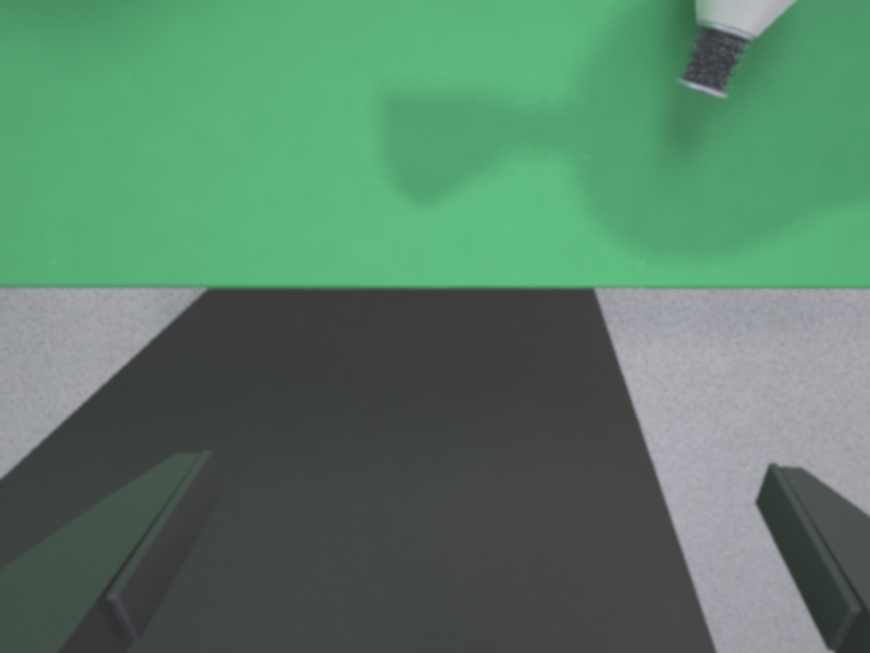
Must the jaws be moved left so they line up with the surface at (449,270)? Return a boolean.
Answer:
True
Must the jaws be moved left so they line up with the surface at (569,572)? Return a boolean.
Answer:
False
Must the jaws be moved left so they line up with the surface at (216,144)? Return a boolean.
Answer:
True
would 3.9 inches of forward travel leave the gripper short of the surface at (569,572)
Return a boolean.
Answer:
True
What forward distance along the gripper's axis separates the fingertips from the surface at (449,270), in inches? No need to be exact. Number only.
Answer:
4
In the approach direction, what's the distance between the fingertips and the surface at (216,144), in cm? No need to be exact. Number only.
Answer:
9
